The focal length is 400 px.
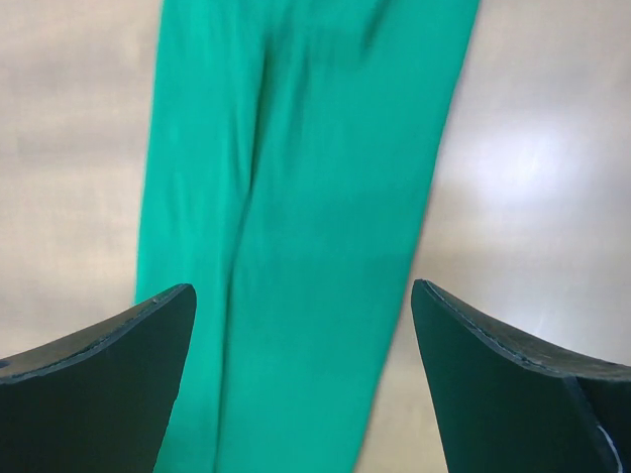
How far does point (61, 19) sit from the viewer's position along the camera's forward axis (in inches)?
13.31

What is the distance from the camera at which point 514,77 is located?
231 mm

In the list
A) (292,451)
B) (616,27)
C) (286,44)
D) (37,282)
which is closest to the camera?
(616,27)

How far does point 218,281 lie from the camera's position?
306 mm

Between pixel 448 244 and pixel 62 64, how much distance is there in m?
0.35

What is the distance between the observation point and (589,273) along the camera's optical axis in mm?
228

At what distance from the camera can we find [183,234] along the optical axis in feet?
1.02

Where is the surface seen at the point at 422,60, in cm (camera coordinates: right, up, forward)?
(6.6, 10.9, 24.5)

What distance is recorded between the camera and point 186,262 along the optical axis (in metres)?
0.31

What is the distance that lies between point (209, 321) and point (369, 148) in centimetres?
17.9

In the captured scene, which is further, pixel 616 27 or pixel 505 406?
pixel 616 27

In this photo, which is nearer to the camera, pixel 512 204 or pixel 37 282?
pixel 512 204

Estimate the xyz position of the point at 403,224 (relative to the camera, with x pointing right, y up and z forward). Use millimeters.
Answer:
(57, 8, 258)

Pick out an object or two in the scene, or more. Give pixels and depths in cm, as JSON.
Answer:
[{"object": "cloth", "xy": [305, 146], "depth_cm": 27.4}]

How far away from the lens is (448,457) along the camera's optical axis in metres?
0.11

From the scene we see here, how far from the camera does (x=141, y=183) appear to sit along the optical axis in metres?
0.33

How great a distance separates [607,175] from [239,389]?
0.29 m

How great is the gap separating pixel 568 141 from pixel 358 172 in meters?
0.12
